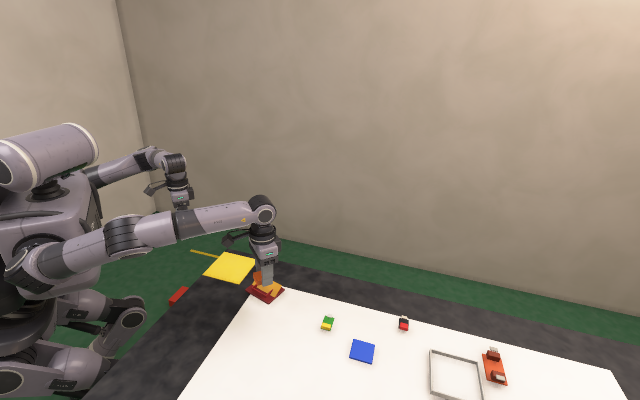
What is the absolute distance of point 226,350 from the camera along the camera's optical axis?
0.811 m

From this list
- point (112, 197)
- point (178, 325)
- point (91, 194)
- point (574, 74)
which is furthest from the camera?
point (112, 197)

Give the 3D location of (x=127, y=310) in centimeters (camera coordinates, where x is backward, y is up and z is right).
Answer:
(-133.2, -46.4, -80.9)

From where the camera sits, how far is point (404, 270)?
234.2 centimetres

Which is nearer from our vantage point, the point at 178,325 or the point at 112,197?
the point at 178,325

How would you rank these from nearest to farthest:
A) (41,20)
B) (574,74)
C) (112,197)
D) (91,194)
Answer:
(91,194)
(574,74)
(41,20)
(112,197)

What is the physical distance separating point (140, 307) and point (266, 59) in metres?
1.582

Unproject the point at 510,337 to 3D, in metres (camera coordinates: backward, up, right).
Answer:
(-0.923, -0.400, 0.554)

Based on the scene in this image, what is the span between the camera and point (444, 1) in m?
1.654

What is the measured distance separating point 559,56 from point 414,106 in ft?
2.407

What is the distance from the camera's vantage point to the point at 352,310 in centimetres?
95.8

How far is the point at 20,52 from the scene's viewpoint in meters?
1.700

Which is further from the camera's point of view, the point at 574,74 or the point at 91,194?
the point at 574,74

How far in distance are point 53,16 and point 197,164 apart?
1188 millimetres

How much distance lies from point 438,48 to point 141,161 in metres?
1.594

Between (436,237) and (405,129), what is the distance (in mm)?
797

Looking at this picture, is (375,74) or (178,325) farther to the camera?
(375,74)

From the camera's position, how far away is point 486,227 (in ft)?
6.870

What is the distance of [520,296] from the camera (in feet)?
7.109

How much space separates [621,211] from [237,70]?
8.179 feet

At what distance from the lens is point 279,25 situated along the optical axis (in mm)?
1930

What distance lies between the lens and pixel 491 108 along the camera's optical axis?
5.898ft

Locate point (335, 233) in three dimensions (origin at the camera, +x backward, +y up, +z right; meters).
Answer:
(-2.448, -0.259, 0.120)
